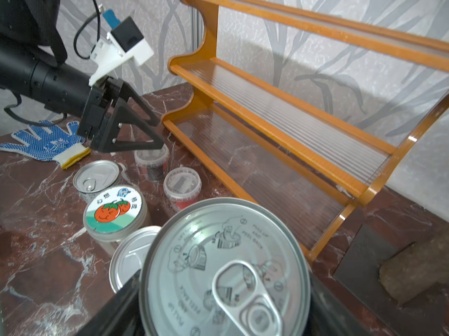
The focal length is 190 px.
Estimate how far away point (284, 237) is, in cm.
9.7
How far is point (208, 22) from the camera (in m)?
0.470
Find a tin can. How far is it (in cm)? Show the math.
Pixel: (221, 255)
Endpoints: (143, 266), (307, 266)
Apparent size = 307 - 143 = 164 px
Physical size: about 7.6 cm
Depth = focal length * physical size / apparent size = 190 * 7.6 / 164 = 8.8 cm
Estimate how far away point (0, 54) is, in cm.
20.0
